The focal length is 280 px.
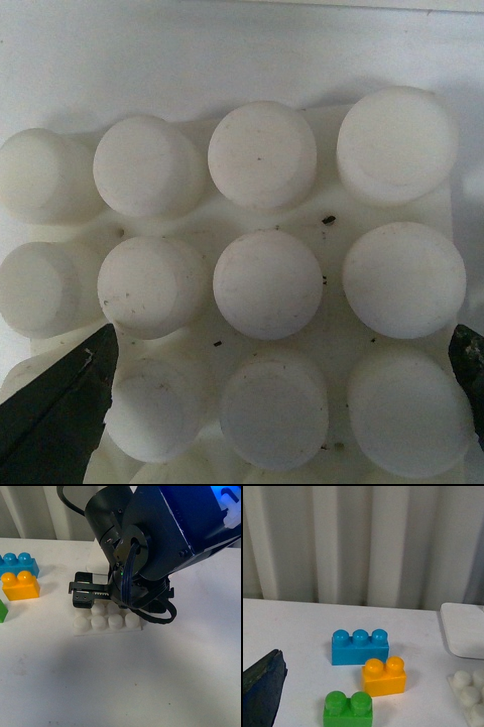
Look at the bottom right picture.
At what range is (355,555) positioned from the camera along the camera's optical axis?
666 mm

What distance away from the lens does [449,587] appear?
0.664m

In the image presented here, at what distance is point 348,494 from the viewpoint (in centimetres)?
57.7

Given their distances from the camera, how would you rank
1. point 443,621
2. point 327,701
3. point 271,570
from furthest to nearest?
point 271,570 → point 443,621 → point 327,701

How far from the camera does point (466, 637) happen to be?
1.794ft

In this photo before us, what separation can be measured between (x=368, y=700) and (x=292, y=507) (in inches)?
17.61

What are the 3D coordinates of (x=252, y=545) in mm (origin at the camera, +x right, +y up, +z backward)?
(-249, 138, -631)

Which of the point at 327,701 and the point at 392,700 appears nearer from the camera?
the point at 327,701

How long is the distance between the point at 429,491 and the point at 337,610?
12.64 inches

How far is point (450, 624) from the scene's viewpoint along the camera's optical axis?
584mm

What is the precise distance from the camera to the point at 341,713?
359 millimetres

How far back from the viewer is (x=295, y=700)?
42.0 cm

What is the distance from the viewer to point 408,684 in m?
0.457

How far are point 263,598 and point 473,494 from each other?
0.564 meters

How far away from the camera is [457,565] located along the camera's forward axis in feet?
2.074

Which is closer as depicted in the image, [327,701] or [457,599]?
[327,701]

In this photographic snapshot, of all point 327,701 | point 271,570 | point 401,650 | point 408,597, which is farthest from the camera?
point 408,597

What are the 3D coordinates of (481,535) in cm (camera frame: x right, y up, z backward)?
(25.8, 15.6, -60.1)

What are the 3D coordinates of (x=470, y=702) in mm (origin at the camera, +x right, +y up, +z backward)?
(160, -142, -407)

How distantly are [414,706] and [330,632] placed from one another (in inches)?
8.96

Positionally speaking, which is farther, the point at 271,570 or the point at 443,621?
the point at 271,570

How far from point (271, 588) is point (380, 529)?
0.978 feet

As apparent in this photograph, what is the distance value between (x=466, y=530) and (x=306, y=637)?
40.3 centimetres
